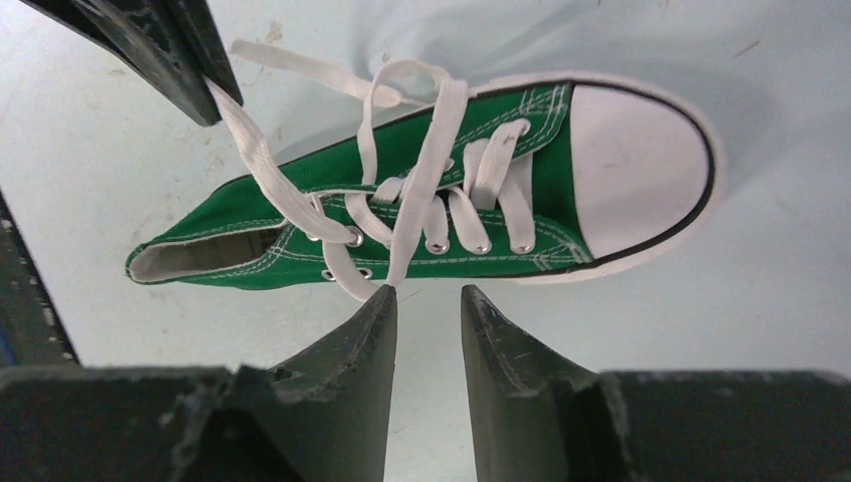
**Trimming one side off the image so that the white toe cap at <642, 170> stays in, which side goes, the left or right?**
left

**If the robot was trying to centre the white toe cap at <642, 170>, did its aim overshoot to the right?**
no

